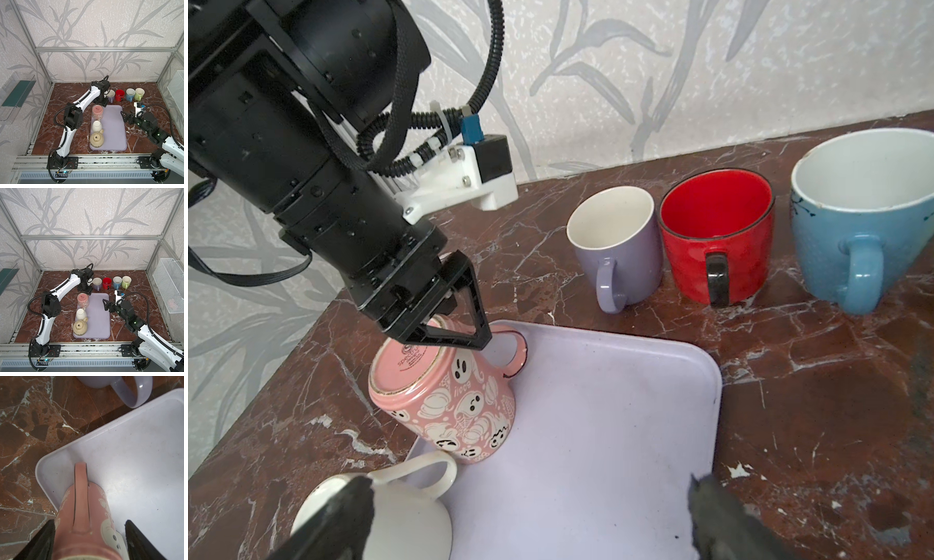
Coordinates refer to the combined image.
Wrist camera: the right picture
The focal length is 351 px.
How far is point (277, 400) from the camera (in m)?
0.557
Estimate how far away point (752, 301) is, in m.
0.318
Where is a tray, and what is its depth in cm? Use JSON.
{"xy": [607, 465], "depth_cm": 28.3}
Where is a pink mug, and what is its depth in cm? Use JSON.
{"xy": [453, 404], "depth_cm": 28.1}
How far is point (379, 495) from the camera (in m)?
0.254
